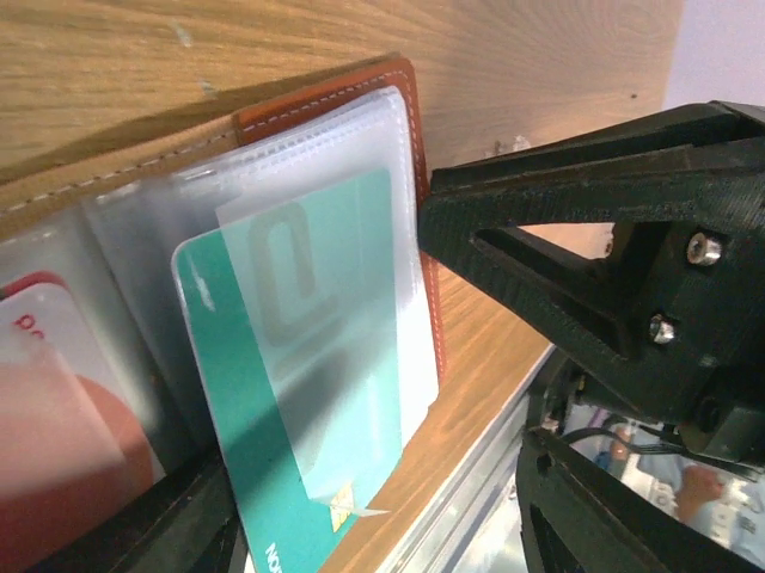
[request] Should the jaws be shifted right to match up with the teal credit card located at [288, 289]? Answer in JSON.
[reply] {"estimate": false}
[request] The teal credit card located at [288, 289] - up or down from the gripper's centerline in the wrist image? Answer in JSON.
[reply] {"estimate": "up"}
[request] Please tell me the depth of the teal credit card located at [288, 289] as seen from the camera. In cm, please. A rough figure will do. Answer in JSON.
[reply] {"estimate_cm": 9}
